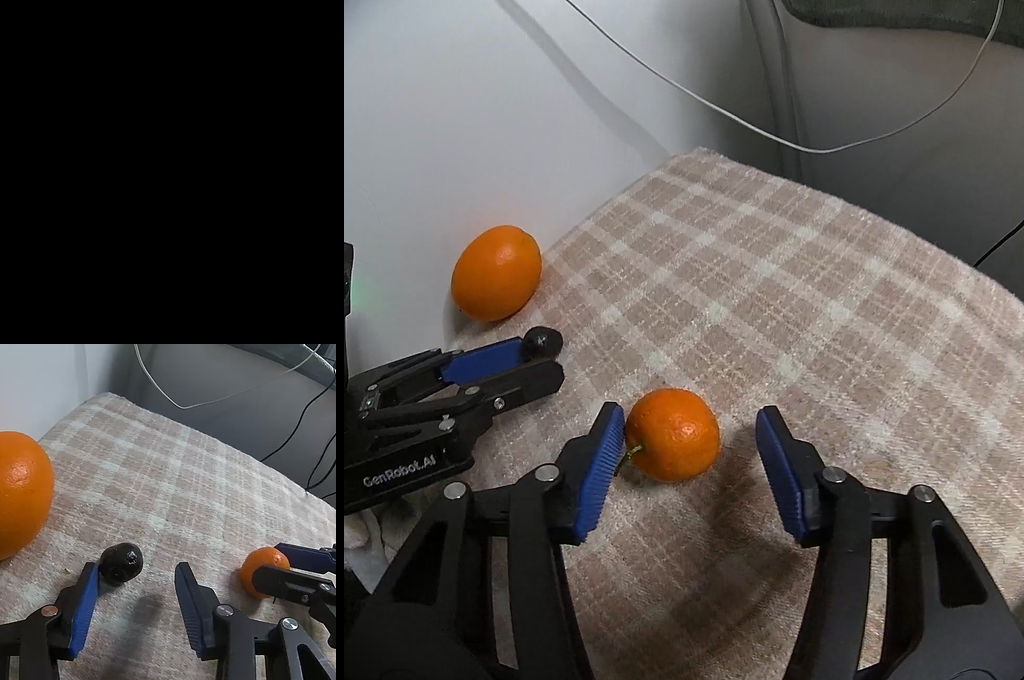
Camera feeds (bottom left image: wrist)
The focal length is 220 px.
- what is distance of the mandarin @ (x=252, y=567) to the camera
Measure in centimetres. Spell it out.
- Thirteen centimetres.
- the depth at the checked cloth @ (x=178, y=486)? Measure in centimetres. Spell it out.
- Nineteen centimetres.
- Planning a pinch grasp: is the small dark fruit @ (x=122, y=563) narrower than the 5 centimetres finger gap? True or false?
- True.
